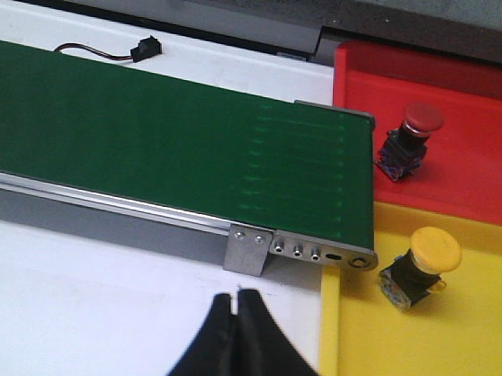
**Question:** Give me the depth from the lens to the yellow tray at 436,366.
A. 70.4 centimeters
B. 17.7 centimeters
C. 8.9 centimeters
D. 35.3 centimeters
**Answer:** D

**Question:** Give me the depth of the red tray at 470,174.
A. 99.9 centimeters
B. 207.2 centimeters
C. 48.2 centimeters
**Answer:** C

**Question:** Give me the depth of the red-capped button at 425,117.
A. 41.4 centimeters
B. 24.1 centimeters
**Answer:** A

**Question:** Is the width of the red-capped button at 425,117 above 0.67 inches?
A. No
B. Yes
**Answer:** B

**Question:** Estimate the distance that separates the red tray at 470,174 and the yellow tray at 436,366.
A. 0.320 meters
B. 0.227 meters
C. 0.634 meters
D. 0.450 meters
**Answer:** B

